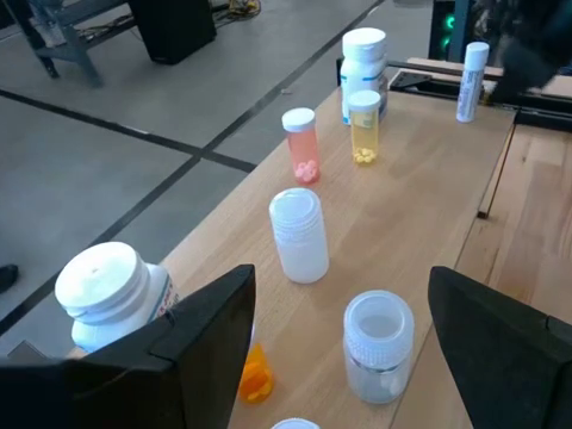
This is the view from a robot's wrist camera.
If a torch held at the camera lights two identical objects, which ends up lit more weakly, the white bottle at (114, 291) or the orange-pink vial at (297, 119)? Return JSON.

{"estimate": "the orange-pink vial"}

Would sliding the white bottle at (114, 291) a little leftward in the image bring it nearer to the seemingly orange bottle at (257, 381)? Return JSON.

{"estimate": "no"}

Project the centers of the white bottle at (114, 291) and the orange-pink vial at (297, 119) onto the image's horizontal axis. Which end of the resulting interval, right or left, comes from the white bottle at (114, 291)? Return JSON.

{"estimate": "left"}

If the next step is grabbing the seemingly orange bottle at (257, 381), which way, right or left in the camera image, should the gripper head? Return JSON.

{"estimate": "left"}

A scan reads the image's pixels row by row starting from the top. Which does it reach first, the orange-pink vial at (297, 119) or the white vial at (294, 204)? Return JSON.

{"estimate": "the orange-pink vial"}

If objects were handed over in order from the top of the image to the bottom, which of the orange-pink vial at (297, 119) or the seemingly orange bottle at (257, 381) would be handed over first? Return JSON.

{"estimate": "the orange-pink vial"}

